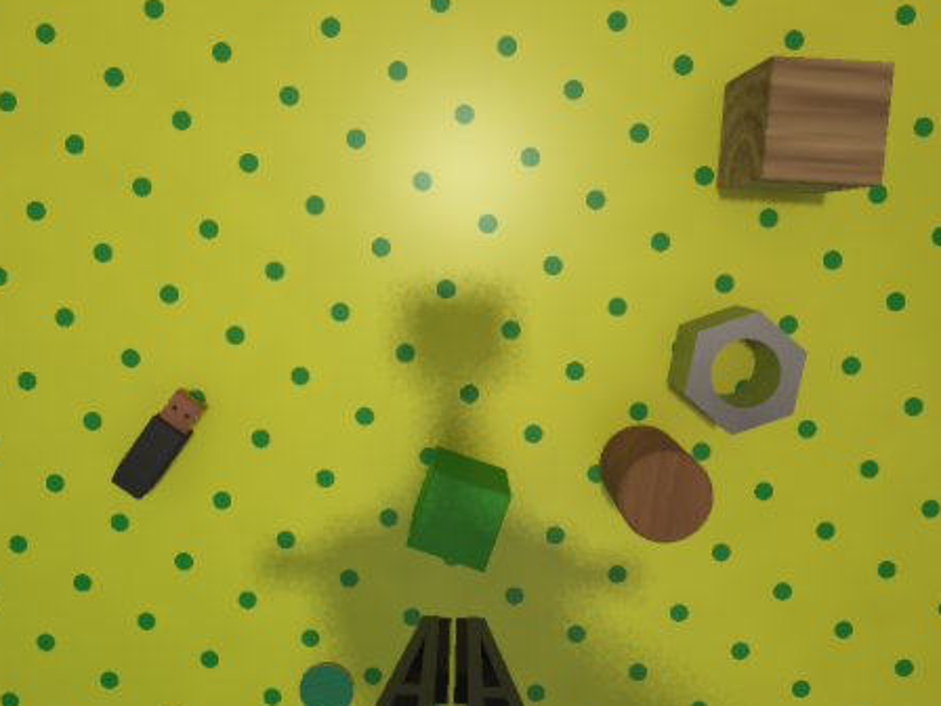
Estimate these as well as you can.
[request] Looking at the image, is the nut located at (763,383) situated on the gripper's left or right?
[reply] right
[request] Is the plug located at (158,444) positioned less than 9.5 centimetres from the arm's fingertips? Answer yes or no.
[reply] no
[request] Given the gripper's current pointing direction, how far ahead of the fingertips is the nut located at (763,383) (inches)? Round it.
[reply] 4
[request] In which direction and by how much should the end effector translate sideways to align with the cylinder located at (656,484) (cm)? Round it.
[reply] right 7
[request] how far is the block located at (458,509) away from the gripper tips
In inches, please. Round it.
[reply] 3
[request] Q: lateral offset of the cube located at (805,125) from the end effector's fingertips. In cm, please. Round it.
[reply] right 11
